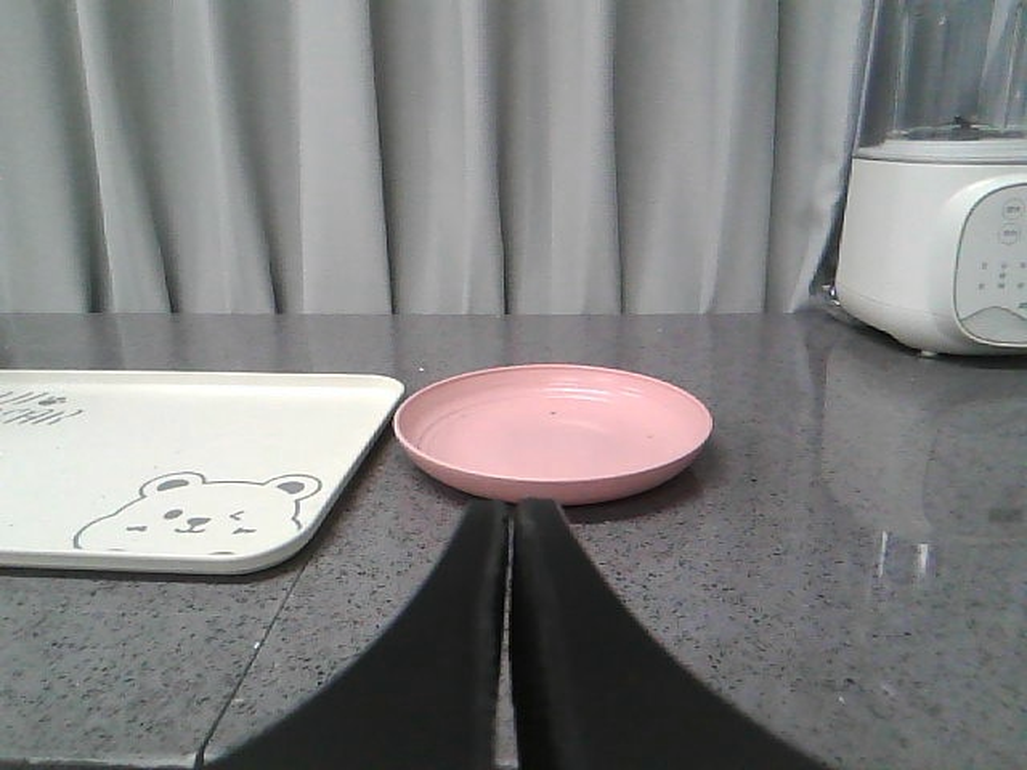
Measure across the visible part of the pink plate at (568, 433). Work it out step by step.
Actual size ≈ 18.9 cm
Edges: (397, 433), (710, 433)
Size in the image = 710 - 397 = 313 px
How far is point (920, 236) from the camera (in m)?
0.665
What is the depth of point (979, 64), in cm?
73.5
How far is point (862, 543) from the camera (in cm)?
40.6
